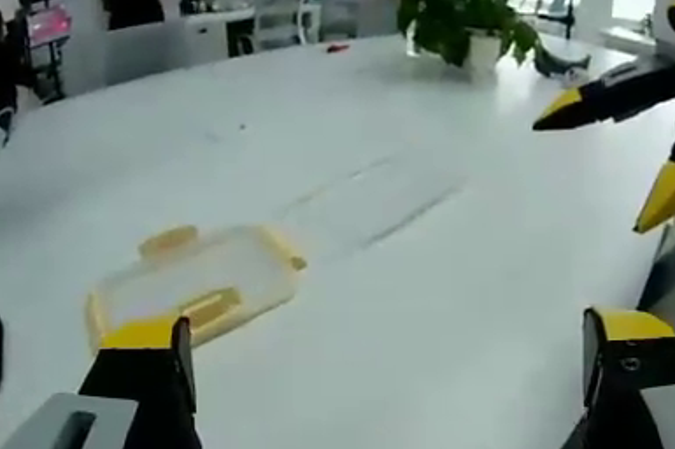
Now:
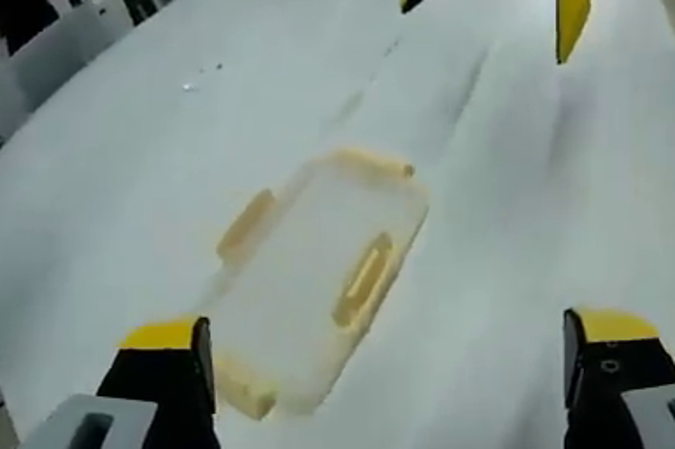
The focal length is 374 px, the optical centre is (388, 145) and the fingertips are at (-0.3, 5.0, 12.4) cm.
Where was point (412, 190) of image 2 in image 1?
[289, 278]
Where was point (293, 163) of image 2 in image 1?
[233, 221]
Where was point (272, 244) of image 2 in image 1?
[179, 265]
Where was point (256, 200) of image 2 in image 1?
[182, 229]
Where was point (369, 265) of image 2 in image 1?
[206, 302]
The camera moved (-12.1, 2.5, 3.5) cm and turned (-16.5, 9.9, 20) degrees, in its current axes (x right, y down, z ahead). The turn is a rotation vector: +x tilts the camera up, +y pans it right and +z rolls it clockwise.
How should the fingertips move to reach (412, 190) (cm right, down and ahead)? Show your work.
Same point in image 1: (289, 278)
Lens distortion: small
Corrected for the turn = (289, 278) rotated by (16.5, -9.9, -20) degrees = (260, 206)
Parallax in x = 260 − 412 = -152 px
Pixels from centre = 260 − 388 = -128 px
Depth = (focal length × move right − pixels from centre × move ahead) / parallax = (374 × (-12.1) − (-128) × 3.5) / (-152) = (-4525.4 − (-448)) / (-152) = -4077.4 / (-152) = 26.8 cm
Right of the camera = (x − centre x) × depth / focal length = (412 − 388) × 26.8 / 374 = 1.7 cm
Down from the camera = (y − centre y) × depth / focal length = (190 − 145) × 26.8 / 374 = 3.2 cm
From the fingertips = (right, down, depth) − fingertips = (1.7, 3.2, 26.8) − (-0.3, 5.0, 12.4) = (2.0, -1.8, 14.4) cm
Is that point where the fingertips would close? no
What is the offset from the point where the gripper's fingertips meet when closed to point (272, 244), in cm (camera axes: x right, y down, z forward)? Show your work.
Same point in image 1: (179, 265)
Lens distortion: too large to triangulate
Estimated depth ≈ 25.4 cm
Right of the camera ≈ -8.3 cm
Down from the camera ≈ 7.1 cm
From the fingertips = (right, down, depth) − fingertips = (-8.3, 7.1, 25.4) − (-0.3, 5.0, 12.4) = (-8.0, 2.1, 13.0) cm
Is that point where the fingertips would close? no
